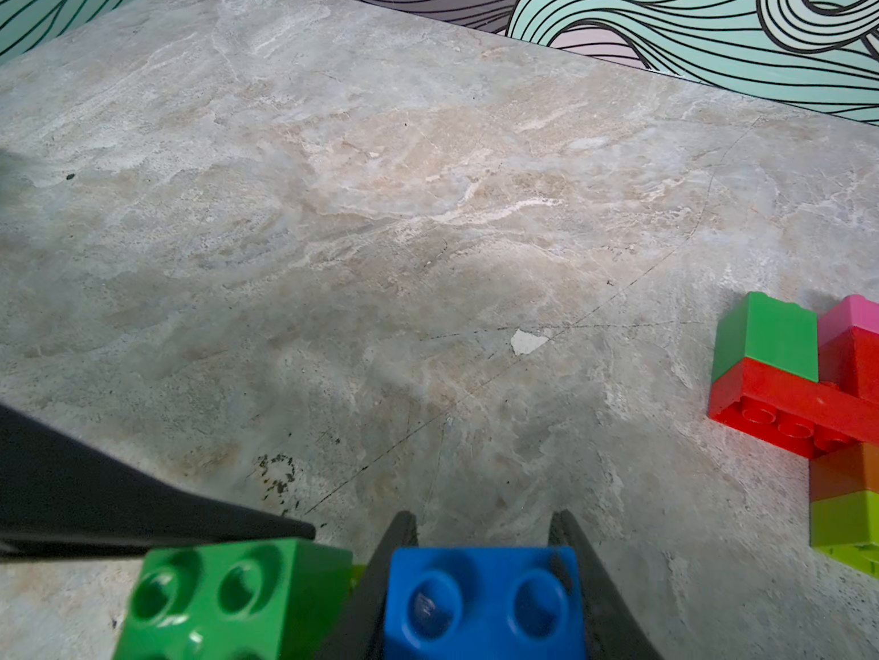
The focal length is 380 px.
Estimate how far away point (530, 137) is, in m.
0.321
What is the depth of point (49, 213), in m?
0.258
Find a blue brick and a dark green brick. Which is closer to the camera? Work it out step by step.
Blue brick: at (471, 601), depth ≈ 6.5 cm
Dark green brick: at (770, 330), depth ≈ 19.3 cm
Comparison: 6.5 < 19.3
Closer: blue brick
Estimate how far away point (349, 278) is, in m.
0.240
